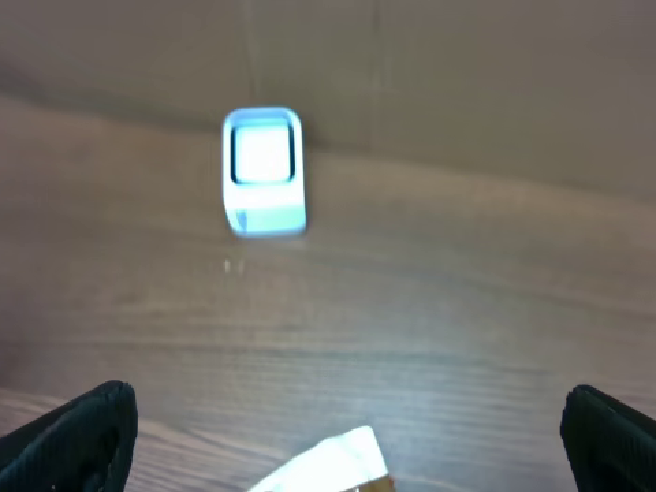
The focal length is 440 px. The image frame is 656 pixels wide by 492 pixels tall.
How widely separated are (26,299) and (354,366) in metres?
0.38

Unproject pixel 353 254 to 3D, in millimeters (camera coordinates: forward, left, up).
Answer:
(523, -31, -10)

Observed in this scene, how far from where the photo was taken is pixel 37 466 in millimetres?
69

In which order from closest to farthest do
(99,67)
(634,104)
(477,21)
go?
(477,21) < (634,104) < (99,67)

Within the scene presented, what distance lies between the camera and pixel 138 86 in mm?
592

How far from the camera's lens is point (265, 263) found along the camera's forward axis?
52.6 centimetres

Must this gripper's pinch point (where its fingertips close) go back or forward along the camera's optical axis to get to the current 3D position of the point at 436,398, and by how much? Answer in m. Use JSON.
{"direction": "forward", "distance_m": 0.341}

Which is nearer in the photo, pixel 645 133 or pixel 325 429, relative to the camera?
pixel 325 429

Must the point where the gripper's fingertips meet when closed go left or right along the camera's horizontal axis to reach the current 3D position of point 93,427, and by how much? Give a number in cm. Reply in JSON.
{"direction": "left", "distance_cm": 4.8}

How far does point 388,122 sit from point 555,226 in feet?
0.79

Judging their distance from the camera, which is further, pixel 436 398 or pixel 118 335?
pixel 118 335

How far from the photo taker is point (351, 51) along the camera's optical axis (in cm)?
46.3

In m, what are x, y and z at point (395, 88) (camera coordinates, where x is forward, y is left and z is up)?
(0.491, -0.076, 0.176)

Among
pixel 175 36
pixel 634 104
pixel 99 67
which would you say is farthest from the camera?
pixel 99 67

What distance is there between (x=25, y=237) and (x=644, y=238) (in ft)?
2.48

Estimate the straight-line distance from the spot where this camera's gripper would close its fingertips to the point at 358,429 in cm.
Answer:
34.4

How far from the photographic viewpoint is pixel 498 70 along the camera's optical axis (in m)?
0.44

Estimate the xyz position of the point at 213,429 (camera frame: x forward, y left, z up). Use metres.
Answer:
(0.436, 0.110, -0.178)

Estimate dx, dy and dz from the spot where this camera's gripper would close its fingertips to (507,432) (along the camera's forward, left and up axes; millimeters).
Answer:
(320, -167, -145)

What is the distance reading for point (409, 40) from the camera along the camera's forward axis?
0.44 metres

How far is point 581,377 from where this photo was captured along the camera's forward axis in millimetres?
435

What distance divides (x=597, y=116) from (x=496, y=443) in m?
0.35

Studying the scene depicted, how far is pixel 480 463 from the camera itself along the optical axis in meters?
0.40

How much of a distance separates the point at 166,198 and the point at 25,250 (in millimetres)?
174

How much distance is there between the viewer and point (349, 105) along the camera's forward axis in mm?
530

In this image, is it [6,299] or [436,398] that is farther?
[6,299]

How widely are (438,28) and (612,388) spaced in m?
0.40
